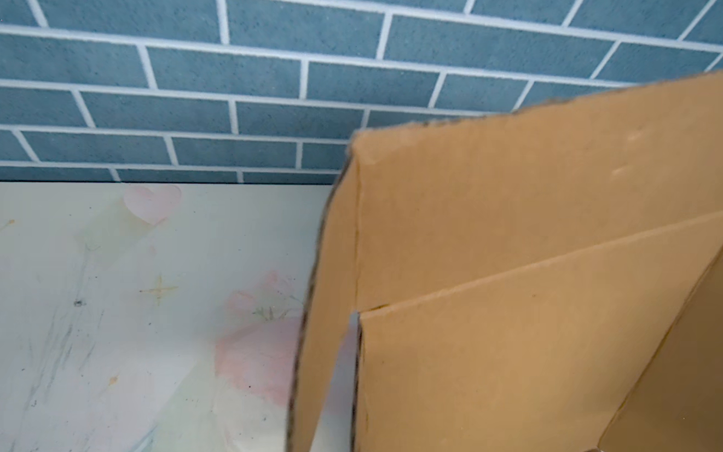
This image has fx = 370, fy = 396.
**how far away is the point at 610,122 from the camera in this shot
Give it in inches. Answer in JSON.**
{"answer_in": 3.6}

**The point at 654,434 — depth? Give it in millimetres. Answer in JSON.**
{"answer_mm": 180}

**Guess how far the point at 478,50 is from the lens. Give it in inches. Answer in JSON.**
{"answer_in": 13.6}

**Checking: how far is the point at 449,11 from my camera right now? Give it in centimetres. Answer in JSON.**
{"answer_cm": 31.6}

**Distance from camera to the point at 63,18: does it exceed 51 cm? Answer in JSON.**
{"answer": false}

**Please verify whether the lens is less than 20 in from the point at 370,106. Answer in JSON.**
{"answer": true}

